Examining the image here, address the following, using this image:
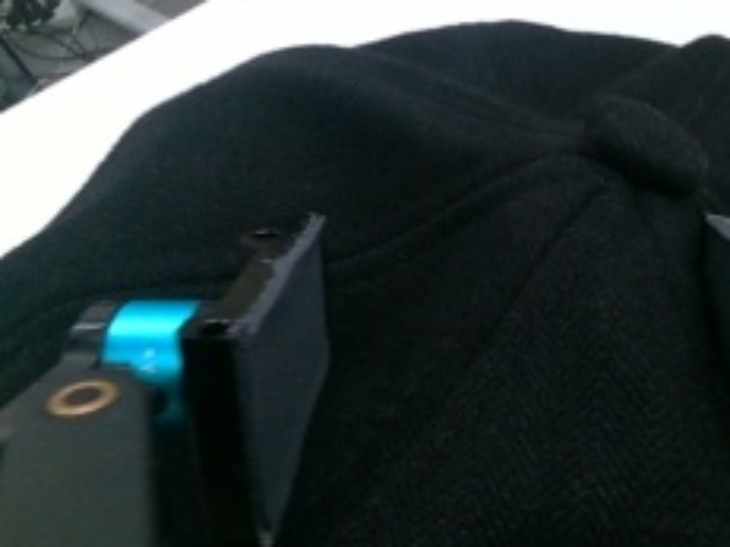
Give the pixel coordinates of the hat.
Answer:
(516, 314)

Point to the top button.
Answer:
[643,147]

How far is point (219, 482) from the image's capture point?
0.074 m

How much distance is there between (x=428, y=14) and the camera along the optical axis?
28.9cm

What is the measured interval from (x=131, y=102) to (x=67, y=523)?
276 mm

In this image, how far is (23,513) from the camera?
0.053 meters

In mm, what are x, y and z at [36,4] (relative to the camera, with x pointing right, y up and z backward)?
(-771, 638, -1682)

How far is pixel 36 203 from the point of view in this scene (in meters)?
0.274

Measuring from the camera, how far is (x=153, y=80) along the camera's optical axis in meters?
0.308

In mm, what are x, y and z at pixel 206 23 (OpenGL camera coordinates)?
(-73, 117, -326)

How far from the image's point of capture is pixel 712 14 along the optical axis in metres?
0.247

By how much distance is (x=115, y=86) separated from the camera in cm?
31.2

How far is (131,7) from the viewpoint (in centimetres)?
151.4
